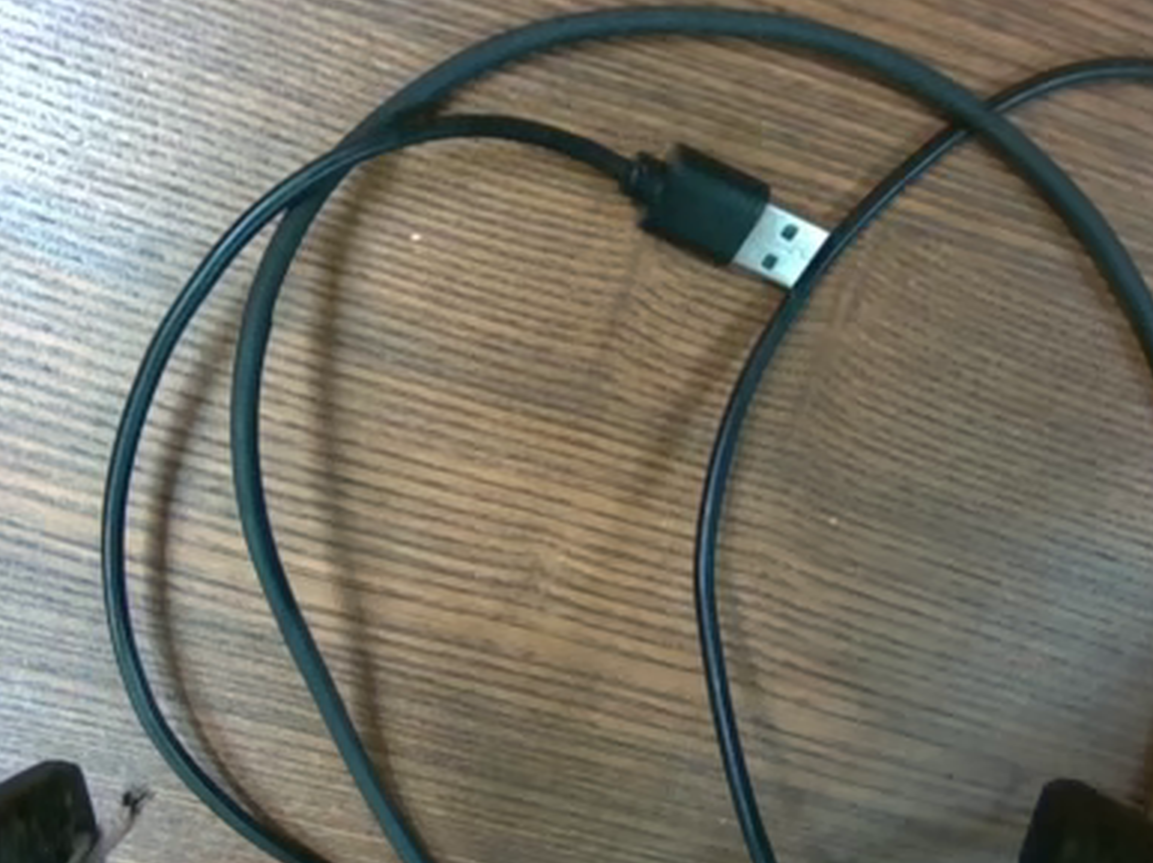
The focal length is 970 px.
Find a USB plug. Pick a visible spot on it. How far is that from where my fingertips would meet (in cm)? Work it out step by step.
Where the fingertips would meet: pixel (562, 823), depth ≈ 9.5 cm
USB plug: pixel (706, 204), depth ≈ 15.4 cm
Forward = object depth − fingertip depth = 15.4 − 9.5 = 5.9 cm
Right of the fingertips ≈ 2.2 cm
Down from the fingertips ≈ -7.8 cm
Total distance = √(forward² + right² + down²) = √(5.9² + 2.2² + (-7.8)²) = 10.0 cm
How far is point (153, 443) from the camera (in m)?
0.162
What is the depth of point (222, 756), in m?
0.172
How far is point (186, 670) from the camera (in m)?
0.169
